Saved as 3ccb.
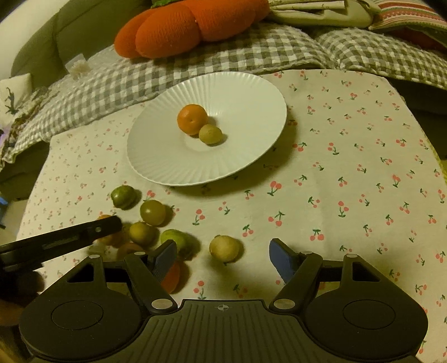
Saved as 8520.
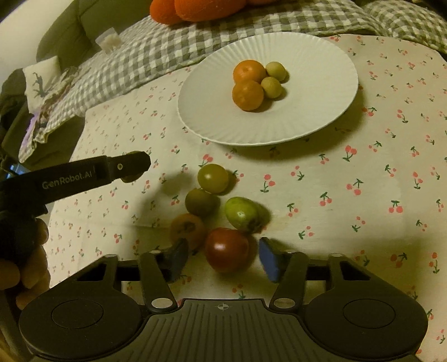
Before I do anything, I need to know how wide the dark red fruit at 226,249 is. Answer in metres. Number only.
0.037

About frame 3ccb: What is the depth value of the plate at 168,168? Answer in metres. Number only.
0.238

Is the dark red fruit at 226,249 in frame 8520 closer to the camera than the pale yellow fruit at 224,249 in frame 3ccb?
yes

